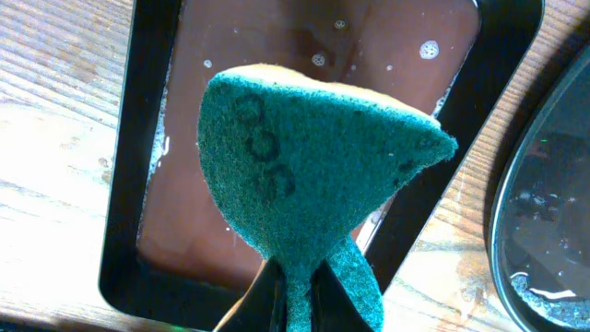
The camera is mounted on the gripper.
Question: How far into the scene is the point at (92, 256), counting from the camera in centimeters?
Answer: 23.7 cm

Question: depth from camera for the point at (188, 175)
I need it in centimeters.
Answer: 21.0 cm

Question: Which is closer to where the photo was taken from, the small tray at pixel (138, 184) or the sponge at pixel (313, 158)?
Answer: the sponge

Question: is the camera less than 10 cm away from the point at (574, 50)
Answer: no

